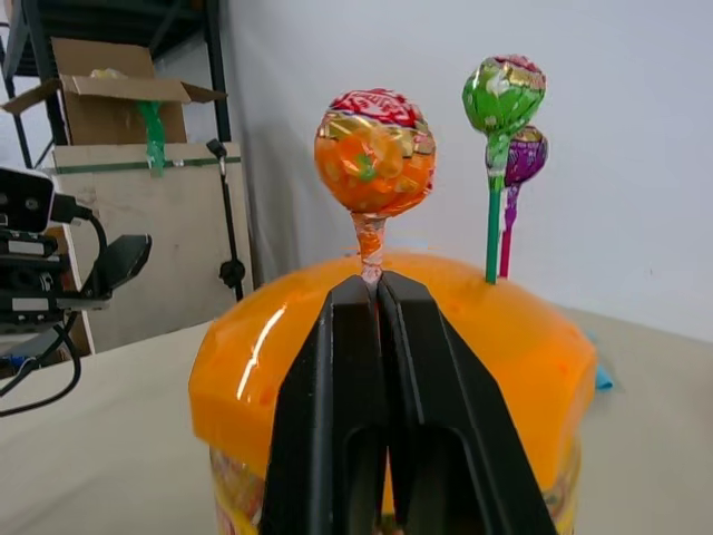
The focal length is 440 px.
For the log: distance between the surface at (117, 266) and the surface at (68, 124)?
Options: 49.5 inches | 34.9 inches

34.9 inches

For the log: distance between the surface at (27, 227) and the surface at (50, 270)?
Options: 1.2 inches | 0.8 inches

1.2 inches

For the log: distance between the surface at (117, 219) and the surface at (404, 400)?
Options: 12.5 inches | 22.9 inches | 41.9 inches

41.9 inches

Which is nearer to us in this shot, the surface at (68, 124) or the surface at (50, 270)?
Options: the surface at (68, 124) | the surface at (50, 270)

the surface at (50, 270)

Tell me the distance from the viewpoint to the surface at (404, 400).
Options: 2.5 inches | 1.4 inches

2.5 inches

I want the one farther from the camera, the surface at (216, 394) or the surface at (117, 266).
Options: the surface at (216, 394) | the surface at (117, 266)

the surface at (117, 266)

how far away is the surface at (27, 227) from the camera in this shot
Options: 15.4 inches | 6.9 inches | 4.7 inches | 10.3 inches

10.3 inches

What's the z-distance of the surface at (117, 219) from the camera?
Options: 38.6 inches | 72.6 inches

38.6 inches

